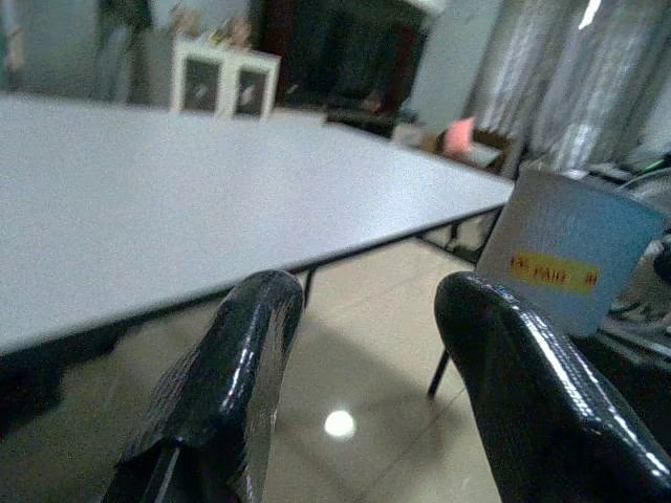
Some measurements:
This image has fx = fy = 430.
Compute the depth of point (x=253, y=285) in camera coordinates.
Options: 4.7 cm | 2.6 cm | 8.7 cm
8.7 cm
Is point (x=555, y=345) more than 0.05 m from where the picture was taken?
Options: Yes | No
Yes
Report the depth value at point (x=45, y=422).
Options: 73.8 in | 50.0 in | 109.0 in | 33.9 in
33.9 in
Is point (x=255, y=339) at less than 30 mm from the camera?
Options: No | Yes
No
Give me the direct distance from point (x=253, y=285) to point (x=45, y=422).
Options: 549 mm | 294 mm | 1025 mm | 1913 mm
1025 mm
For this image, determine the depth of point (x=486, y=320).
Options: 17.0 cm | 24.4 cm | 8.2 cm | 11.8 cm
8.2 cm
